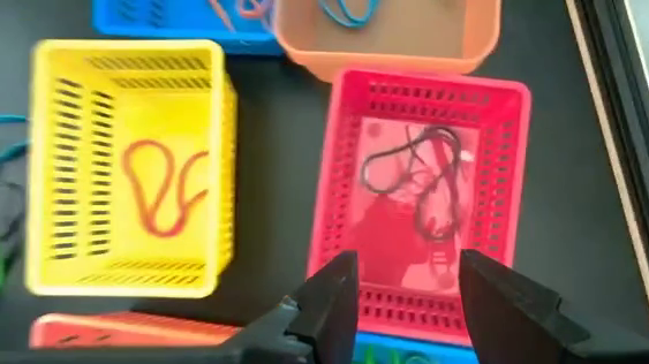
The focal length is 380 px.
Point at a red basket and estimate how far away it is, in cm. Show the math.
Pixel: (505, 173)
Edge pixels: (400, 335), (435, 76)
Size in the image = √((435 - 400)² + (335 - 76)²) = 261 px
Real size ≈ 15.0 cm
Distance from the camera = focal length · real size / size in the image = 380 · 15.0 / 261 = 21.8 cm
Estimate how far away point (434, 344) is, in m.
0.215
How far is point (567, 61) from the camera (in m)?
0.270
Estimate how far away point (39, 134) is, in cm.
22.2
